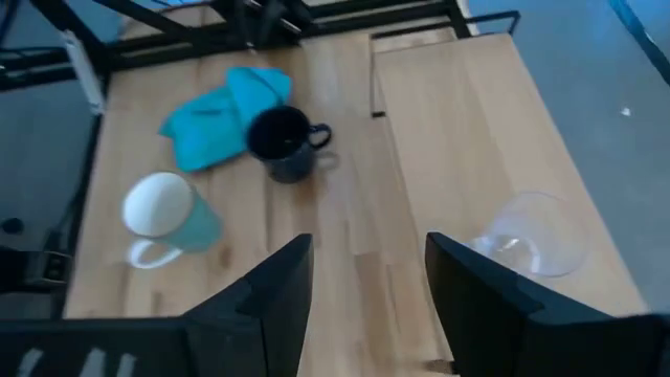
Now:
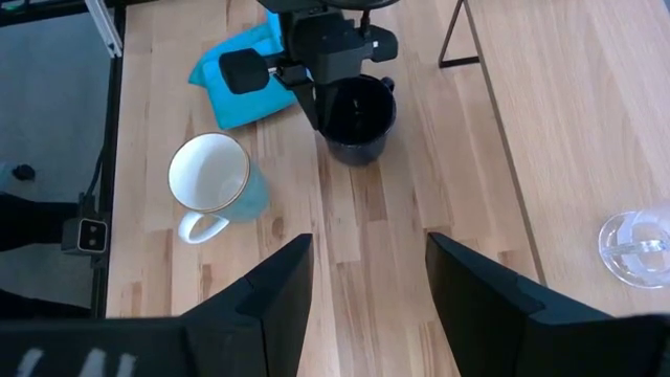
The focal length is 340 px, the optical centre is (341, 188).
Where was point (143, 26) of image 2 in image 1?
[125, 89]
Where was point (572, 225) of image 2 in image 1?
hidden
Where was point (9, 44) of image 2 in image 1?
[16, 109]
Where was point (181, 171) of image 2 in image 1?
[137, 204]
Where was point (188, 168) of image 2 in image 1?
[143, 201]
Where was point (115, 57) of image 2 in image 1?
[99, 114]
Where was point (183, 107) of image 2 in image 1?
[152, 155]
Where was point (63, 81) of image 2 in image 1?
[61, 140]
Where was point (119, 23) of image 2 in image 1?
[104, 87]
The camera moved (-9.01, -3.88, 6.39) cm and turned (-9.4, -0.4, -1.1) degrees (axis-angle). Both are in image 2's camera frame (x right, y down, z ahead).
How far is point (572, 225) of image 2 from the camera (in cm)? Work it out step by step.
In image 1: hidden, so can't triangulate
Depth ~ 30.7 cm
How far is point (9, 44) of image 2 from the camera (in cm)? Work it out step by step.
In image 1: (16, 109)
Lens distortion: small
With the camera's turn undone = (16, 109) rotated by (9.4, 0.4, 1.1) degrees = (5, 41)
Shift in x = 5 - 9 = -4 px, too small to triangulate
Depth ~ 174.0 cm
